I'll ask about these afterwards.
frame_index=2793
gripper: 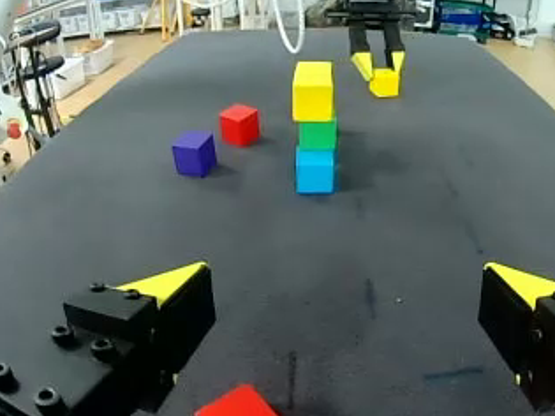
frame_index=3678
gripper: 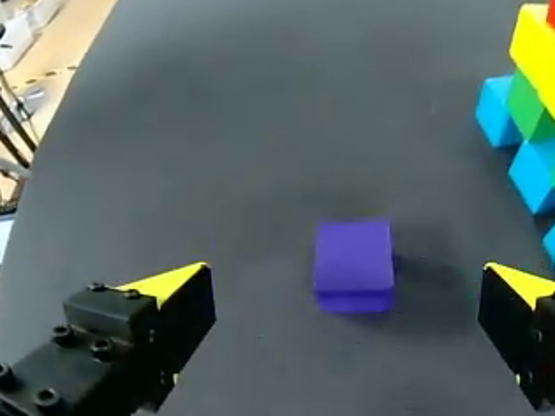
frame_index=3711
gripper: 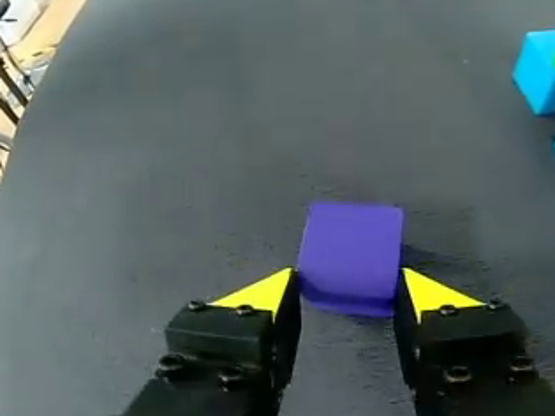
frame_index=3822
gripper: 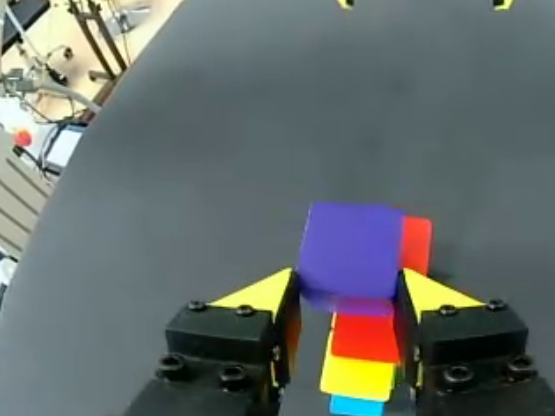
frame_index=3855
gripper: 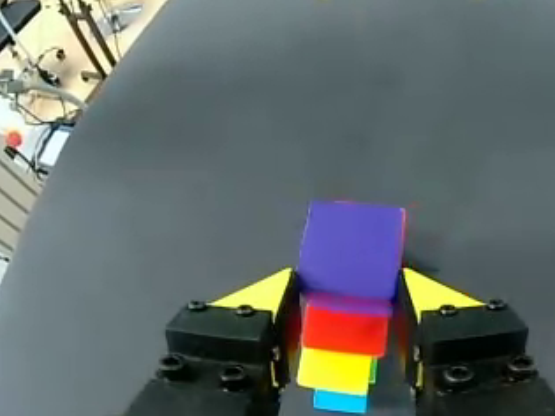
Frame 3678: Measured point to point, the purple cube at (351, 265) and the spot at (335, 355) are 4.4 cm apart.
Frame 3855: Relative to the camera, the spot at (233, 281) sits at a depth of 27.3 cm.
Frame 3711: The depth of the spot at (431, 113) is 15.8 cm.
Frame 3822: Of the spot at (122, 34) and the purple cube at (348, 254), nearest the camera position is the purple cube at (348, 254).
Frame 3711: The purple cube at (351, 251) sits 10.3 cm from the camera.
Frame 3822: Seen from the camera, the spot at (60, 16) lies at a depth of 226.7 cm.
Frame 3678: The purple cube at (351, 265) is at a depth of 13.9 cm.
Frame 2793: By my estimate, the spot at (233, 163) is 35.5 cm from the camera.
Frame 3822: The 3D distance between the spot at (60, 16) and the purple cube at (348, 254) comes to 311.7 cm.
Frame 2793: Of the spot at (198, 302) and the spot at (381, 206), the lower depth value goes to the spot at (198, 302).
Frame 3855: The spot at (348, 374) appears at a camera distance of 15.1 cm.
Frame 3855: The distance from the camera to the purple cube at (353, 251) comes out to 10.9 cm.
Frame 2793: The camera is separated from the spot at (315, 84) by 26.7 cm.
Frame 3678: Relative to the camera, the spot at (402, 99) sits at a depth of 22.1 cm.
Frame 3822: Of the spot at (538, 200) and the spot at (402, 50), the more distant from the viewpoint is the spot at (402, 50).
